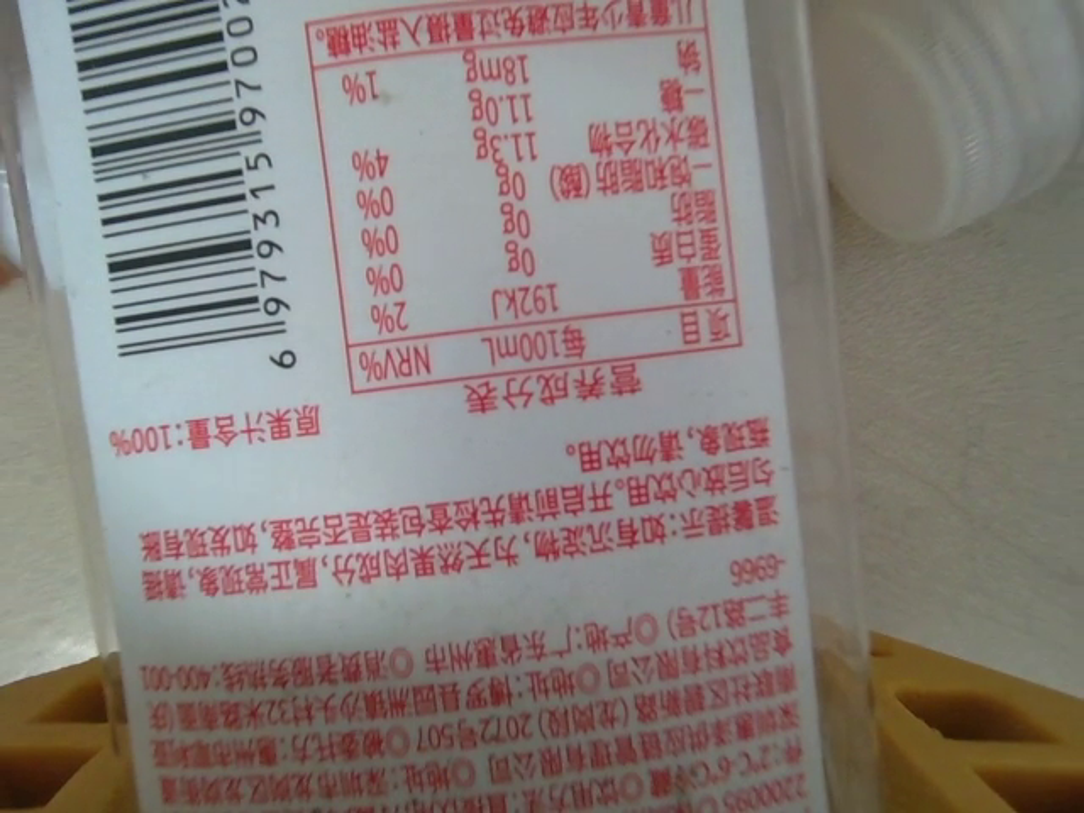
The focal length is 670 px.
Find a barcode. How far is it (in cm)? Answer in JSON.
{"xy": [171, 143], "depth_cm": 5.0}
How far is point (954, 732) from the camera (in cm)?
6.5
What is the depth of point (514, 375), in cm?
5.0
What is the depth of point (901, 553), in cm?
12.2
